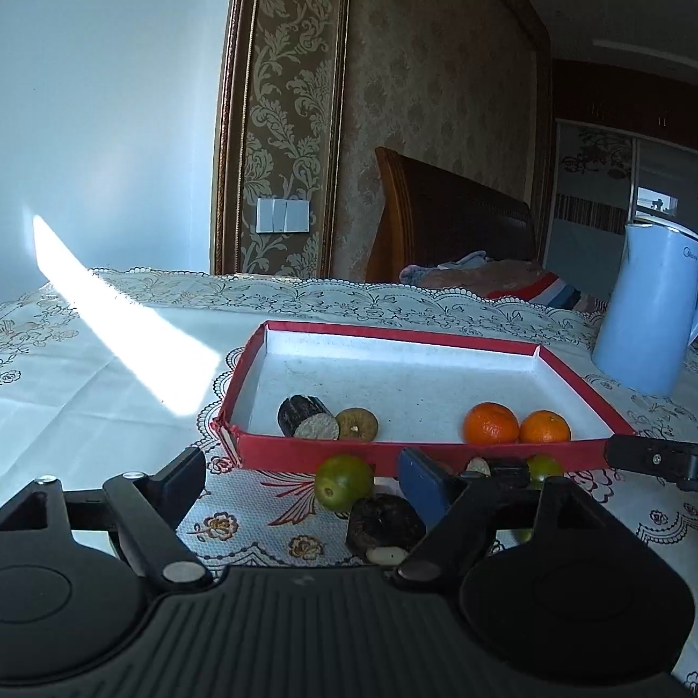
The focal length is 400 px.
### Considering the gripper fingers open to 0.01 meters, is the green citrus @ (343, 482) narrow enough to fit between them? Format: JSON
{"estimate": false}

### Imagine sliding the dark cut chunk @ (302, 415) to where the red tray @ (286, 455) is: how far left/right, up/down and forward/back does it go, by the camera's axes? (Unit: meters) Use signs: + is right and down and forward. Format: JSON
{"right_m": -0.009, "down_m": 0.022, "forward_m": -0.015}

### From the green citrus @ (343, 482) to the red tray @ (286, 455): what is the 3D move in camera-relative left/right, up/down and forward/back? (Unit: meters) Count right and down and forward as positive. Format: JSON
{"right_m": -0.030, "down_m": -0.009, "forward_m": 0.024}

